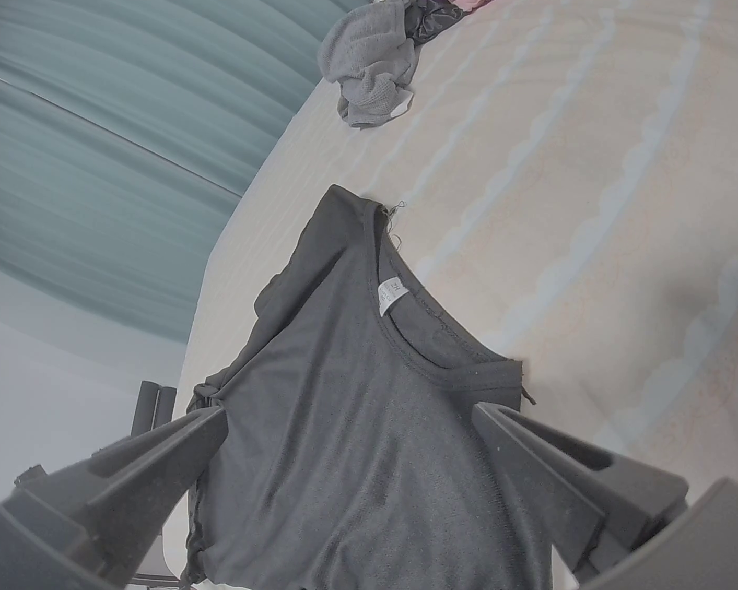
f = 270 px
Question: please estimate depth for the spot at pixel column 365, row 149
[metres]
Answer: approximately 0.343 m

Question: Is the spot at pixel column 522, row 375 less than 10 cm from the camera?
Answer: no

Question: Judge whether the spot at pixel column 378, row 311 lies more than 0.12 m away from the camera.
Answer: yes

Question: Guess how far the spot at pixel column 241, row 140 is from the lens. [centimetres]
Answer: approximately 124.3 cm

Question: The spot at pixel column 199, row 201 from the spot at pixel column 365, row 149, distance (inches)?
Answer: approximately 59.8 in

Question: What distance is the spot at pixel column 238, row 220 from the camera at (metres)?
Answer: approximately 0.967 m

